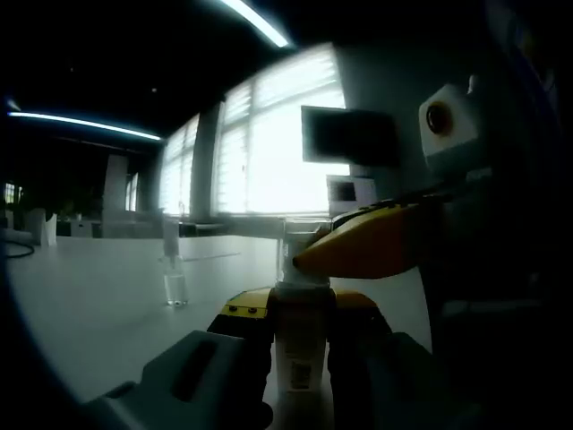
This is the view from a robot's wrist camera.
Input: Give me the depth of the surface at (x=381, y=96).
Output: About 1.212 metres from the camera.
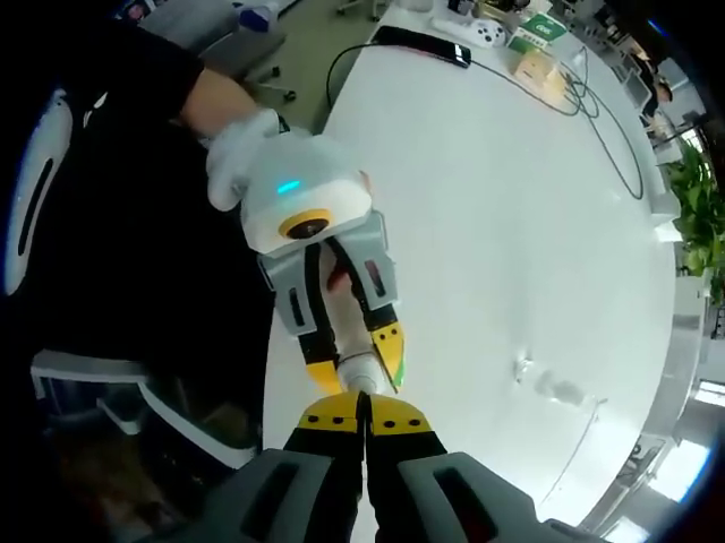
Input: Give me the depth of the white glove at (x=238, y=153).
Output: About 0.092 metres from the camera.
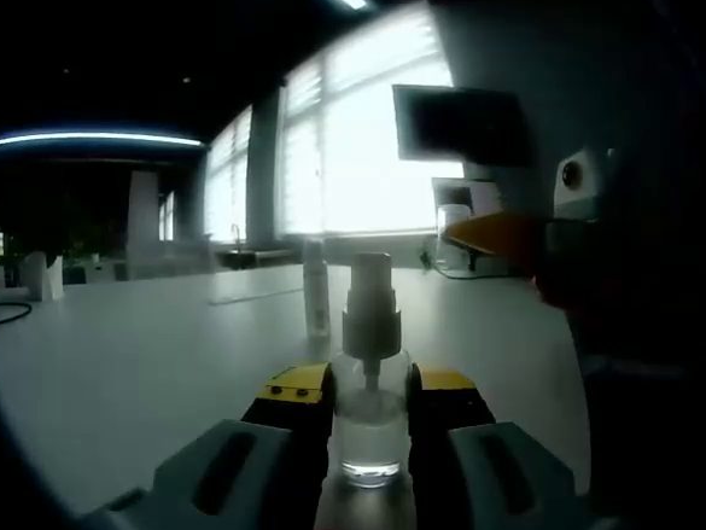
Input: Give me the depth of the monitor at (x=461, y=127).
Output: About 0.900 metres from the camera.
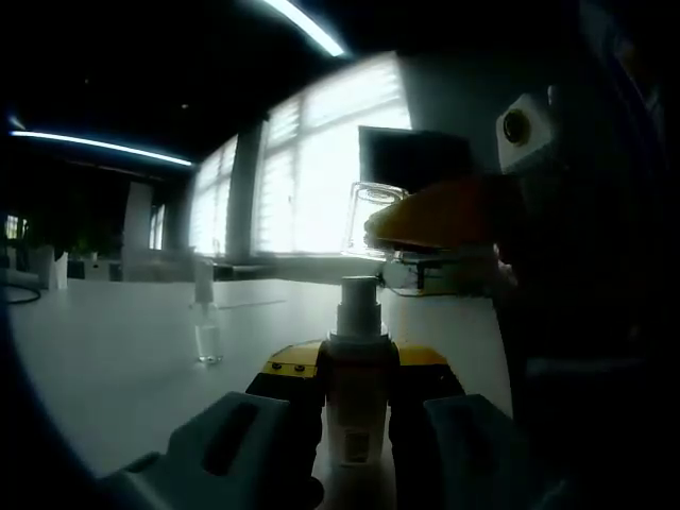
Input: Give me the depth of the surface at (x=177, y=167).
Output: About 3.462 metres from the camera.
